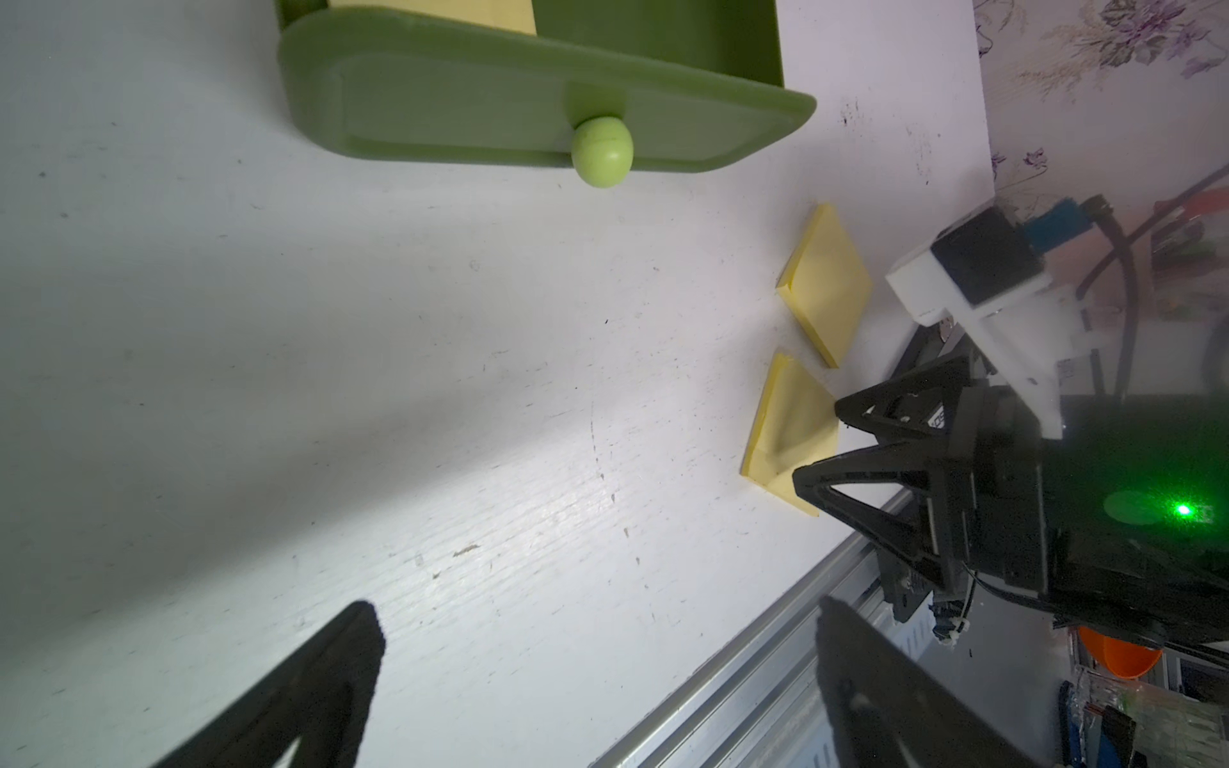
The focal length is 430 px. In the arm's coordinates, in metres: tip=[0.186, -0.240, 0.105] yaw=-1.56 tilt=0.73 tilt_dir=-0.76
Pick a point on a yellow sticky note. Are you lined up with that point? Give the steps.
Yellow sticky note: pixel (795, 425)
Spot straight below the gripper: (484, 518)
Gap right in the image: about 0.201 m
Gap up in the image: about 0.027 m
Image right, in the arm's axes = (cos(yaw), sin(yaw)) = (cos(-1.56), sin(-1.56)) = (0.011, -1.000)
Image up, in the arm's axes = (-sin(yaw), cos(yaw)) = (1.000, 0.011)
Move = gap right * image right + gap up * image up = 0.201 * (0.011, -1.000) + 0.027 * (1.000, 0.011) = (0.029, -0.201) m
Goal = tip + move = (0.186, -0.240) + (0.029, -0.201) = (0.215, -0.441) m
Length of the move = sqrt(0.029^2 + (-0.201)^2) = 0.203 m
Lined up (within 0.02 m)? 0.203 >= 0.02, so no
